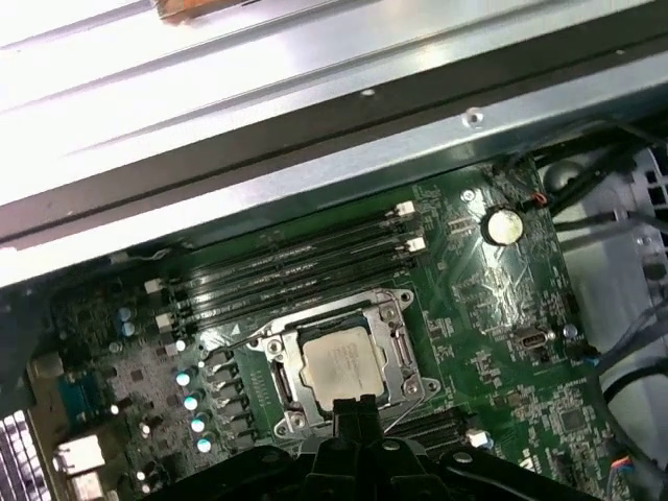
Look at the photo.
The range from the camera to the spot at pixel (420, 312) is 9.7 inches.
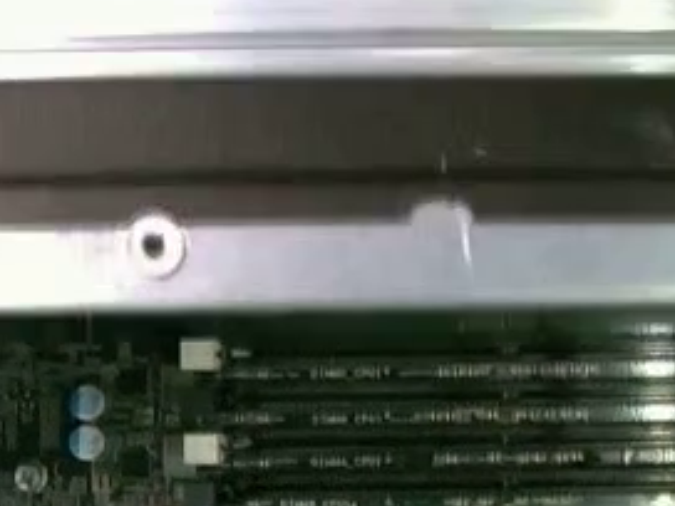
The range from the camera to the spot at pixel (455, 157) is 3.1 inches.
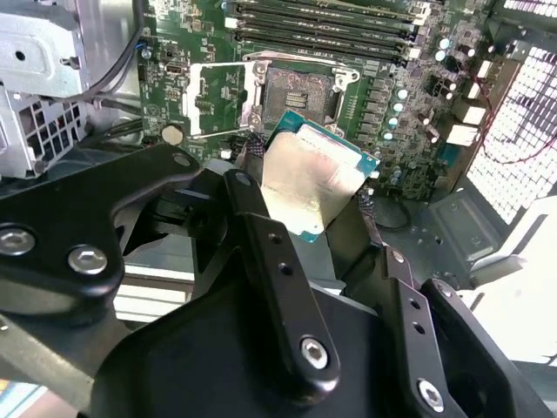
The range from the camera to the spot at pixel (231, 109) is 12.7 inches.
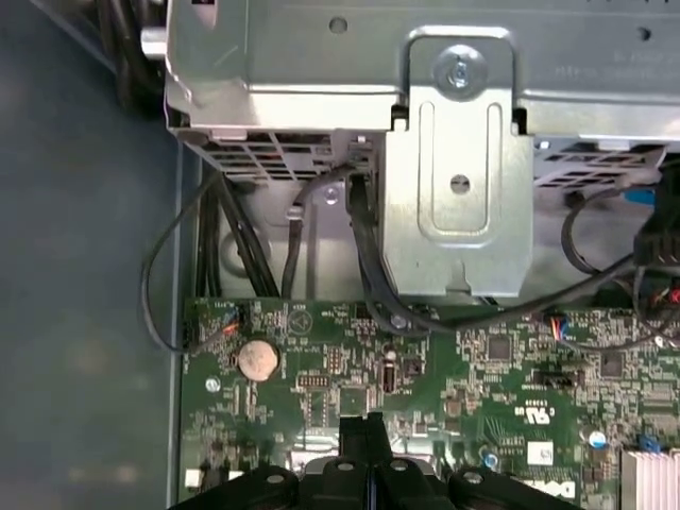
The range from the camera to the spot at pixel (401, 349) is 8.5 inches.
